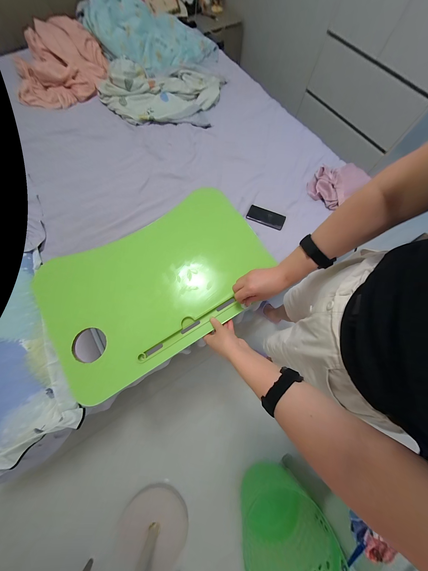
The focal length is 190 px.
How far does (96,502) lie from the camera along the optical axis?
84.0 cm

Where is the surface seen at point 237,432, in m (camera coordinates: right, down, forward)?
(0.152, 0.944, 1.197)

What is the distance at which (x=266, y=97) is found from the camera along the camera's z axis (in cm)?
106.6

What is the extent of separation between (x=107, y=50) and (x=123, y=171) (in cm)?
81.7

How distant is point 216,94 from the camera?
102.1 centimetres

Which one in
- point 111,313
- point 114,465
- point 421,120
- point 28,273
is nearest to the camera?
point 111,313

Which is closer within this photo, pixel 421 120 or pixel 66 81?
pixel 66 81

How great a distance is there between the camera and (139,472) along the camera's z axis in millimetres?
950

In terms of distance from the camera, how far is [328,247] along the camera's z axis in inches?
13.38

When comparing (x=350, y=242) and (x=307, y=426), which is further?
(x=350, y=242)

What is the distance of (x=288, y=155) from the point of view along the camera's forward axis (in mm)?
982

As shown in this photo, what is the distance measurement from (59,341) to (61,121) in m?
1.143

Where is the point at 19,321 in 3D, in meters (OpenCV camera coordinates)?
(-0.649, 0.121, 0.624)

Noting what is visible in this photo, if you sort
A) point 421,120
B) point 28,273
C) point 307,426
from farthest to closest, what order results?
point 421,120 → point 28,273 → point 307,426

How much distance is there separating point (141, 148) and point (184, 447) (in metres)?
1.647

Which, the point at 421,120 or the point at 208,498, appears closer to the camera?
the point at 208,498

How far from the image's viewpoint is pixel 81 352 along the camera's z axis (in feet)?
1.454

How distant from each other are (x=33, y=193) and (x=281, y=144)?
121.7 cm

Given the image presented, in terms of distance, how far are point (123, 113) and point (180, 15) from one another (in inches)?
31.31

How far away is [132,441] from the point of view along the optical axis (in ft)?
3.324

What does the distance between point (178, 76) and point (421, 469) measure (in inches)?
60.09

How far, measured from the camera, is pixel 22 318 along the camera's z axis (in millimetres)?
628

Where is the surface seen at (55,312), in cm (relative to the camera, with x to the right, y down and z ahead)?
(-37.5, 6.4, 44.1)
